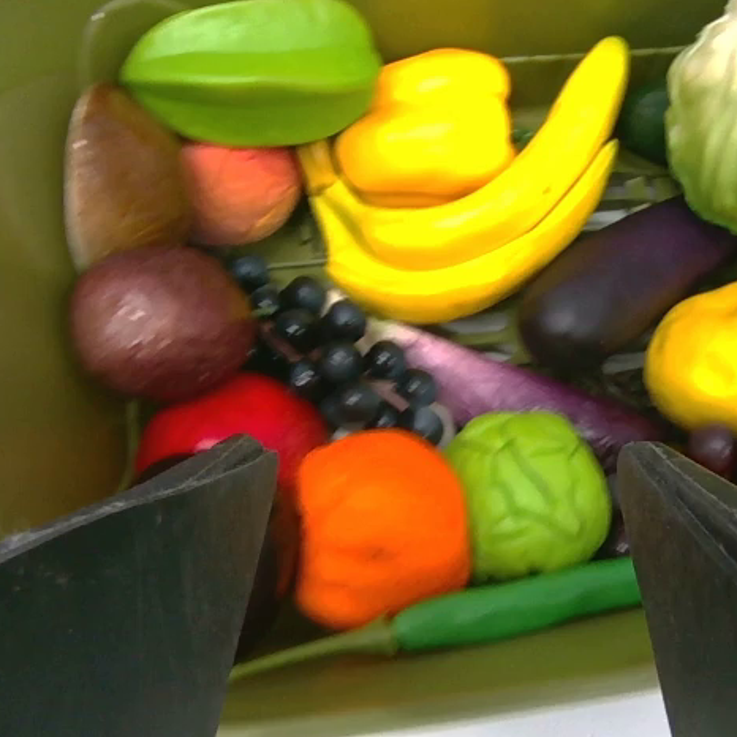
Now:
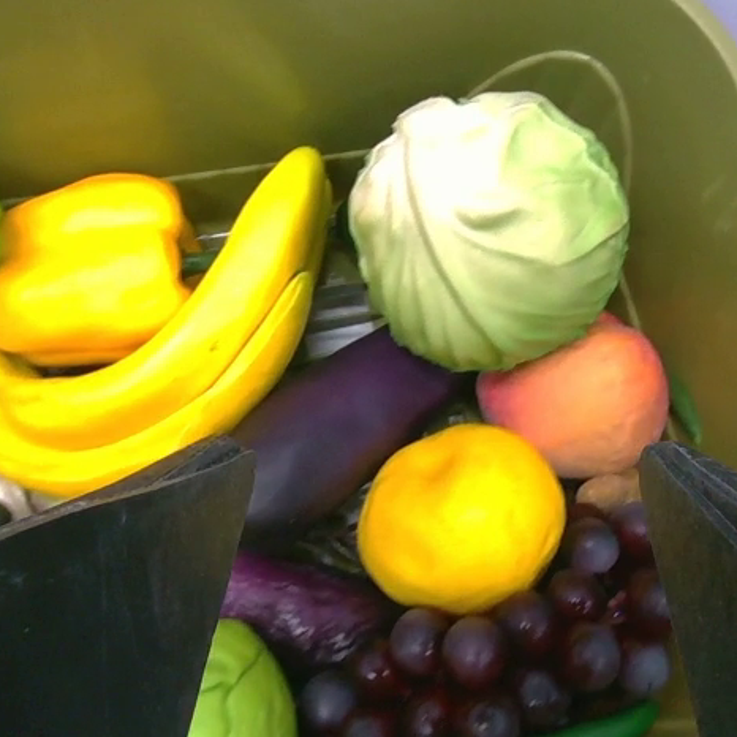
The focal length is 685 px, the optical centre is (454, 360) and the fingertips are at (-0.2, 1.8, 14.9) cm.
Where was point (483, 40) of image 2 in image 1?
out of view
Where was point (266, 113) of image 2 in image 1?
[579, 5]
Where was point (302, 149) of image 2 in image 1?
[614, 37]
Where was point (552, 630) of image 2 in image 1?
out of view
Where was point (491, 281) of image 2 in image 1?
out of view
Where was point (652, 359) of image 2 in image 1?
out of view
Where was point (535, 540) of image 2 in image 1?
out of view
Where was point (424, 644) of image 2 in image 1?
[724, 445]
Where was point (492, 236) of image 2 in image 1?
out of view
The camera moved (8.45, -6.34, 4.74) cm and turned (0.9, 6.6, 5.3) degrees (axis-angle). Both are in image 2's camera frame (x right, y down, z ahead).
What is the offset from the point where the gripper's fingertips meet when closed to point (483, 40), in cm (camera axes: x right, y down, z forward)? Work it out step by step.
Same point in image 1: out of view, so can't triangulate
Estimated depth ≈ 25.6 cm
Right of the camera = (x - centre x) × depth / focal length = (483 - 454) × 25.6 / 685 = 1.1 cm
Down from the camera = (y - centre y) × depth / focal length = (40 - 360) × 25.6 / 685 = -12.0 cm
From the fingertips = (right, down, depth) - fingertips = (1.1, -12.0, 25.6) - (-0.2, 1.8, 14.9) = (1.3, -13.8, 10.7) cm
Between the fingers? no
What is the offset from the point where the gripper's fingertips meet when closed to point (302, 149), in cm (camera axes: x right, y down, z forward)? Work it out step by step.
Same point in image 1: (614, 37)
Lens distortion: small
Without the rotation = (614, 37) rotated by (-0.9, -6.6, -5.3) degrees = (503, 46)
Shift in x = 503 - 302 = 201 px
Pixels from centre = 503 - 454 = 49 px
Depth = (focal length × move right - pixels from centre × move ahead) / shift = (685 × 8.45 - 49 × 4.74) / 201 = (5788.25 - 232.26) / 201 = 5555.99 / 201 = 27.6 cm
Right of the camera = (x - centre x) × depth / focal length = (302 - 454) × 27.6 / 685 = -6.1 cm
Down from the camera = (y - centre y) × depth / focal length = (149 - 360) × 27.6 / 685 = -8.5 cm
From the fingertips = (right, down, depth) - fingertips = (-6.1, -8.5, 27.6) - (-0.2, 1.8, 14.9) = (-5.9, -10.3, 12.7) cm
Between the fingers? no
